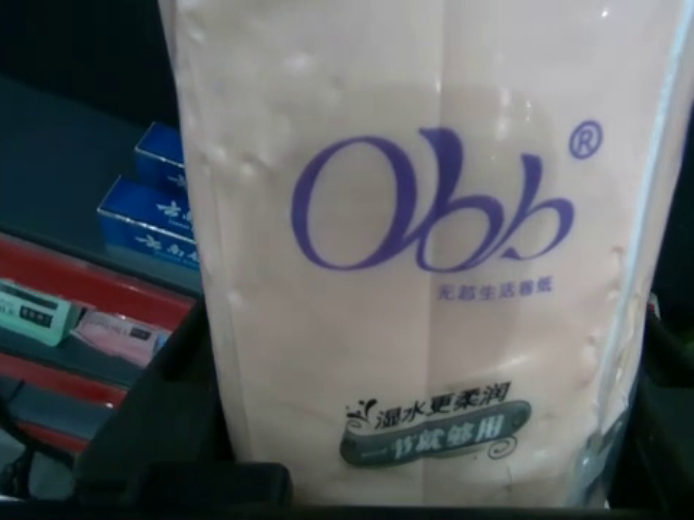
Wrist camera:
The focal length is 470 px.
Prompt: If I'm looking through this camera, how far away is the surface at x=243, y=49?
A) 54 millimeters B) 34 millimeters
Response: A

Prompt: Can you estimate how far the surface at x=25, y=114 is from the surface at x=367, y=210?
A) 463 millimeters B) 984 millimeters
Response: A

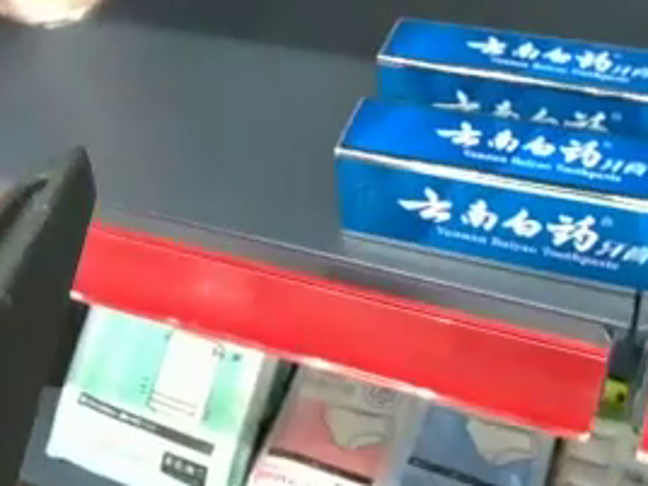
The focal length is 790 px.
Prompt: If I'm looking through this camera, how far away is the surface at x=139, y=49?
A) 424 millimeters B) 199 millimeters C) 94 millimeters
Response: A

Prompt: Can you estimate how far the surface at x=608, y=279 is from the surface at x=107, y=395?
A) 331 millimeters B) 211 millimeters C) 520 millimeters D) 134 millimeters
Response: C

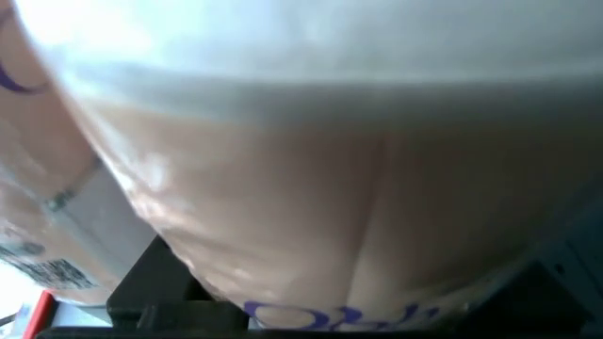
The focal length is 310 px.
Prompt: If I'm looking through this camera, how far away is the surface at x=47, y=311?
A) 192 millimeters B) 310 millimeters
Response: A

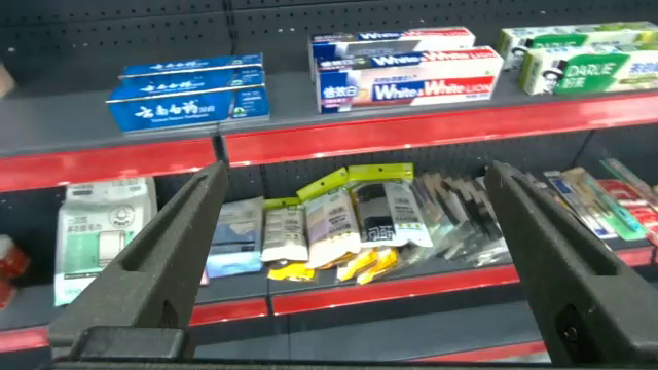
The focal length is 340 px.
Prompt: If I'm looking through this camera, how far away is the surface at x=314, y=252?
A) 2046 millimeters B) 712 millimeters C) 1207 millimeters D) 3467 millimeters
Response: B

